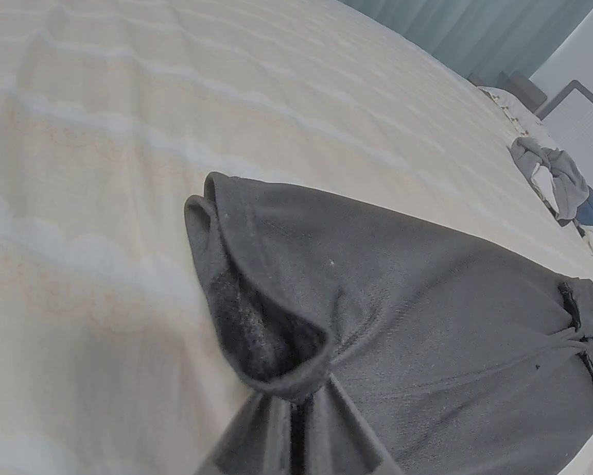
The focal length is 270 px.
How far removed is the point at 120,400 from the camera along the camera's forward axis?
0.07m

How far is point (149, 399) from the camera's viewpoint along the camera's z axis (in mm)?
73

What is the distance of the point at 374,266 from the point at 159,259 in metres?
0.10

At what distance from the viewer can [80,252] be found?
0.09m

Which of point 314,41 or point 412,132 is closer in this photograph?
point 412,132

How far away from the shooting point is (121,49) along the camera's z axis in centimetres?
15.9

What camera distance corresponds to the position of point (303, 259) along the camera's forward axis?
0.399 ft

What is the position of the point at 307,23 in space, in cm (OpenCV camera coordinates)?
(2.0, -36.9, 38.5)

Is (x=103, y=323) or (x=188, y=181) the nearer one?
(x=103, y=323)

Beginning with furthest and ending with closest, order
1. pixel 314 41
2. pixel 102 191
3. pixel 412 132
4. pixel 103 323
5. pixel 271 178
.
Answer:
pixel 314 41 → pixel 412 132 → pixel 271 178 → pixel 102 191 → pixel 103 323

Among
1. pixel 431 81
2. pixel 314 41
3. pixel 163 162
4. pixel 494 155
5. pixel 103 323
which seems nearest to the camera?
pixel 103 323

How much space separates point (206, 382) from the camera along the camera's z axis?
0.08 metres

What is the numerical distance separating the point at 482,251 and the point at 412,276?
0.315 feet

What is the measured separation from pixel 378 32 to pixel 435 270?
0.86m

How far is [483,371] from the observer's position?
0.449 feet

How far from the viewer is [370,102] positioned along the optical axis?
279 millimetres

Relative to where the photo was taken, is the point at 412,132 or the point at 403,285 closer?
the point at 403,285

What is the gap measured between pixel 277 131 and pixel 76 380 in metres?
0.18

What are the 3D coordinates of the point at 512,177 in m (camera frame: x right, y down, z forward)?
(0.410, -0.112, 0.415)

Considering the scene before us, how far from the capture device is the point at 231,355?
92mm

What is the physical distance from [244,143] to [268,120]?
37 mm

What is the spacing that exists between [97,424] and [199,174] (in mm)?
118

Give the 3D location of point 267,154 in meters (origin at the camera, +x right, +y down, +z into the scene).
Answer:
(-0.018, -0.051, 0.162)
